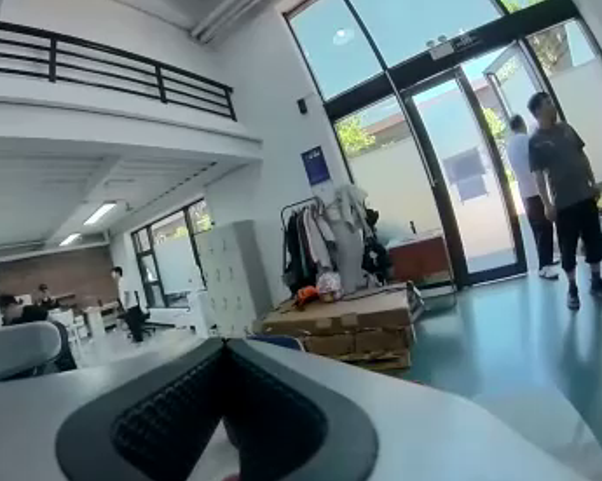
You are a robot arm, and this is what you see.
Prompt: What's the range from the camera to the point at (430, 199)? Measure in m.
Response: 2.983 m

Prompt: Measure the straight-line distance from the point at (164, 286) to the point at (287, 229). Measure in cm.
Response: 395.9 cm

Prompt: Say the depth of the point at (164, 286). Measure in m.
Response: 5.491 m

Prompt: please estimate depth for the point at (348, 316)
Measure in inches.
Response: 79.0 in

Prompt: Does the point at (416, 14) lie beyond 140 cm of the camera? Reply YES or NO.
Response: YES

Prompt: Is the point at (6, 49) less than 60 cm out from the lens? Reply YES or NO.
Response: NO

